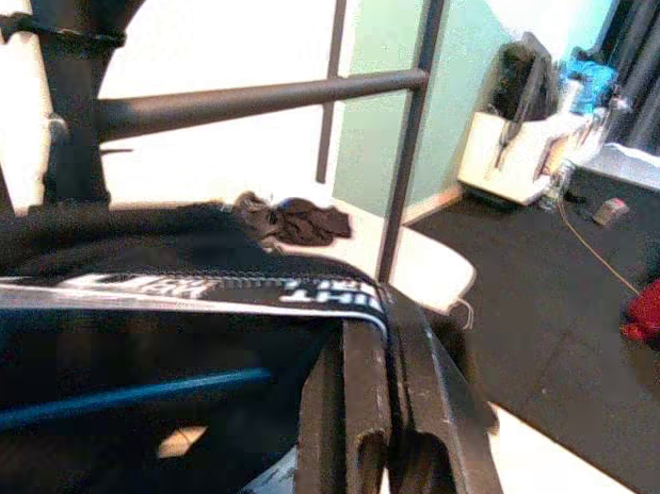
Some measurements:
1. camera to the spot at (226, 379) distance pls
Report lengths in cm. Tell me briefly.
Looks like 9.8 cm.
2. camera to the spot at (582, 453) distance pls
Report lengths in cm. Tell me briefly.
Looks like 93.3 cm.
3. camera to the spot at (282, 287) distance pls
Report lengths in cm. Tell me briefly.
Looks like 8.8 cm.
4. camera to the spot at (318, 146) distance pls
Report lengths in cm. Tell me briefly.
Looks like 118.0 cm.
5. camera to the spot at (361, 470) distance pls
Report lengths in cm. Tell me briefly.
Looks like 6.3 cm.
